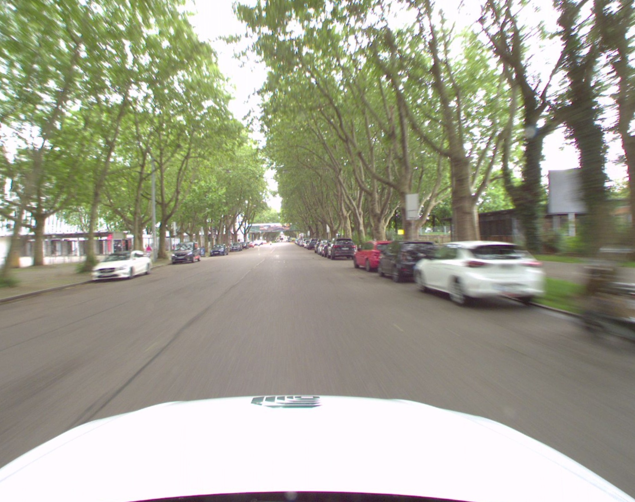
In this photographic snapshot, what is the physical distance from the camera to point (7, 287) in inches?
618

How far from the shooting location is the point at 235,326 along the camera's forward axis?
7.43m

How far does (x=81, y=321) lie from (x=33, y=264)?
2600 centimetres

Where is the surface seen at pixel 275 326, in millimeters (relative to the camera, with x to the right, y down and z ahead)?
(-762, 1307, 7326)

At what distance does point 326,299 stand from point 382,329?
12.0 ft

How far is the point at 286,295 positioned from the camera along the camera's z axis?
453 inches

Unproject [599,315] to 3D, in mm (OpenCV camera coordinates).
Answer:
(3898, 877, 6301)

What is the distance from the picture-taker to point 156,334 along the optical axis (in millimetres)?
6873

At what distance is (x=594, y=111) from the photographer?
31.9ft

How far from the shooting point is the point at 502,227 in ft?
139

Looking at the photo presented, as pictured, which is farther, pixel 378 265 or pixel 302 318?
pixel 378 265

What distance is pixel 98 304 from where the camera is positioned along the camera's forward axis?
1095cm

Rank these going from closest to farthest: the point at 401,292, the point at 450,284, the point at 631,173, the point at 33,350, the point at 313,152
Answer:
the point at 33,350, the point at 450,284, the point at 401,292, the point at 631,173, the point at 313,152

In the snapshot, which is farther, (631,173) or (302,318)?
(631,173)

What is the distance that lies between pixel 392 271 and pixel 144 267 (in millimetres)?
13652

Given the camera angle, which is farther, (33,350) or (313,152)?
(313,152)

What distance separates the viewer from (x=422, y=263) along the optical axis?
12.2m

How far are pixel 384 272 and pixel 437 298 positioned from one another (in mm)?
6207

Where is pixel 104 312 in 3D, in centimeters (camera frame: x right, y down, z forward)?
(-515, 145, 968)

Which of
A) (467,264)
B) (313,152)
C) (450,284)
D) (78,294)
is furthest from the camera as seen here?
(313,152)

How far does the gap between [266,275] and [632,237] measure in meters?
14.8

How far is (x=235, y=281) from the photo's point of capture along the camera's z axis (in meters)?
15.7

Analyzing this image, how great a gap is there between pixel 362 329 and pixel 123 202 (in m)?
44.0
